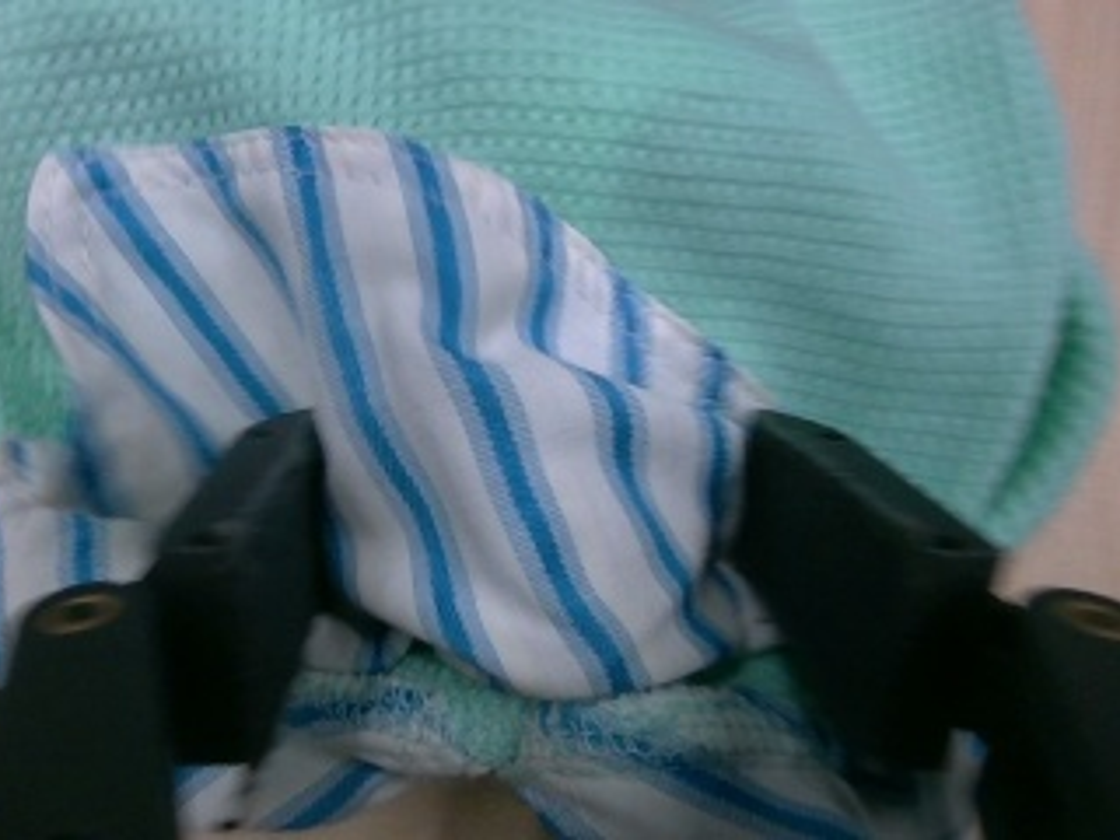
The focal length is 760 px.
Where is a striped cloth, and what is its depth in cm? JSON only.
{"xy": [285, 271], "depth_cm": 8.7}
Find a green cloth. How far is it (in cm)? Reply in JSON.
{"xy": [796, 152], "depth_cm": 9.0}
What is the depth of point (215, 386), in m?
0.09
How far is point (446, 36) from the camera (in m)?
0.09
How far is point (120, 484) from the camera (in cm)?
9.3
